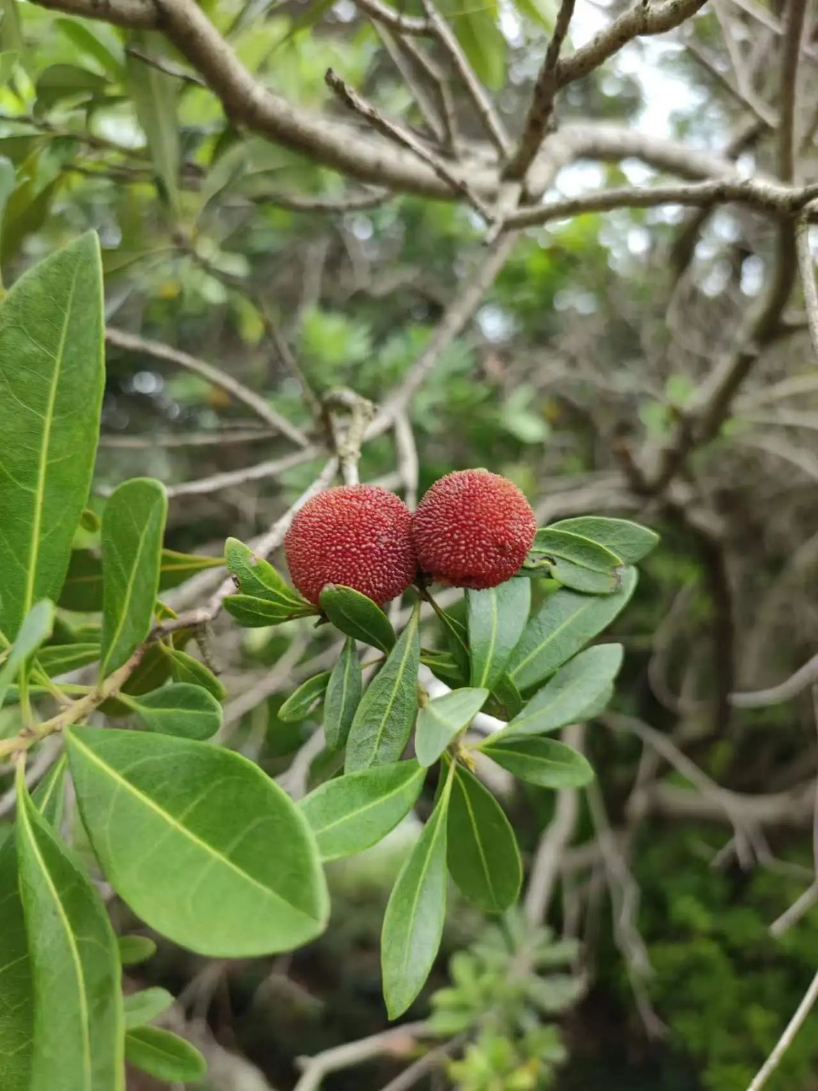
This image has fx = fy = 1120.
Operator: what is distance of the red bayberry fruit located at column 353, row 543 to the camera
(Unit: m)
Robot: 0.169 m
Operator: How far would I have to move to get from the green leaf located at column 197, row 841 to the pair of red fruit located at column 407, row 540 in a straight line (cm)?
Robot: 6.0 cm
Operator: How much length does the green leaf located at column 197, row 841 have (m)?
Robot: 0.039 m
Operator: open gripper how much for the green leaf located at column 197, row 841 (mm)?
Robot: 23 mm
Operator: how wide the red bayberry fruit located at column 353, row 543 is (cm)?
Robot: 2.0 cm
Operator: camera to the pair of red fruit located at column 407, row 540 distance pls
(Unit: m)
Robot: 0.176 m
